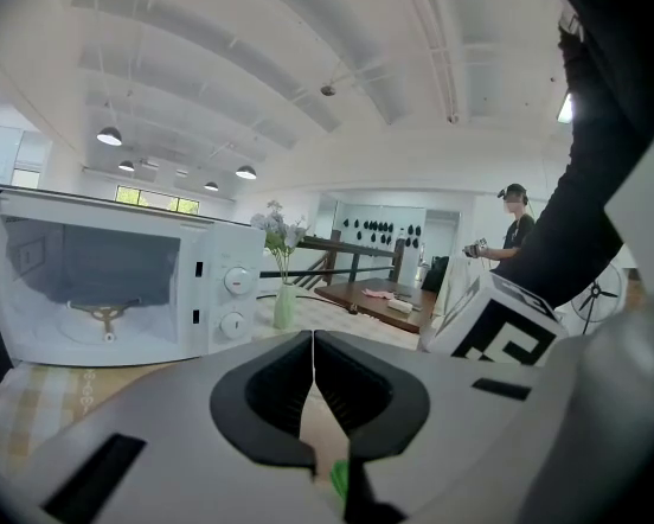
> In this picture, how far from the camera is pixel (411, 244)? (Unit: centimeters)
around 444.6 centimeters
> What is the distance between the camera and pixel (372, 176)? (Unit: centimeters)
around 316.0 centimeters
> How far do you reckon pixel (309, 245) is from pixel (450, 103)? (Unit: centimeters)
around 305.1 centimeters
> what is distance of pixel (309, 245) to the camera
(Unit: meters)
around 1.094 meters
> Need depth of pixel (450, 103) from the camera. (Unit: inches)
around 71.3 inches
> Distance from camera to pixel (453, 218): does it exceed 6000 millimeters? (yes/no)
no
